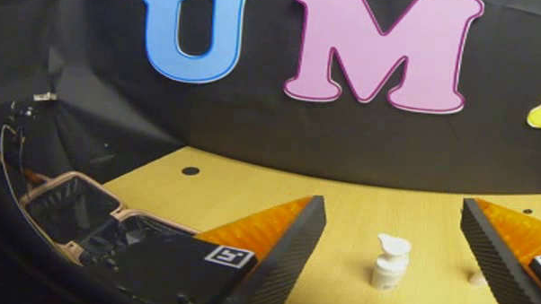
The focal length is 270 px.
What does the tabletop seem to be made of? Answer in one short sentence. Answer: It looks like light-coloured wood or a wood-effect laminate.
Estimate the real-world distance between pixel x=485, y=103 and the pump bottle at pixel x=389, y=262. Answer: approximately 40.4 centimeters
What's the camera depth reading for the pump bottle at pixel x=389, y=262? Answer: approximately 32.2 centimeters
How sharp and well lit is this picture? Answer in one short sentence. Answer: The scene is lit well enough to make out, but the picture is rather soft and low in detail.
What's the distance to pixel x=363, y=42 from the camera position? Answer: approximately 45.0 centimeters
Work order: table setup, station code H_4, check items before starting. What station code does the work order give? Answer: H_4
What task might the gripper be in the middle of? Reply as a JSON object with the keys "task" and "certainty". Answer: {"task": "possibly approaching a small item on the table to pick it up", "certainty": "low"}
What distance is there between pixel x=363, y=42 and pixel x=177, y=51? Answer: approximately 48.6 centimeters
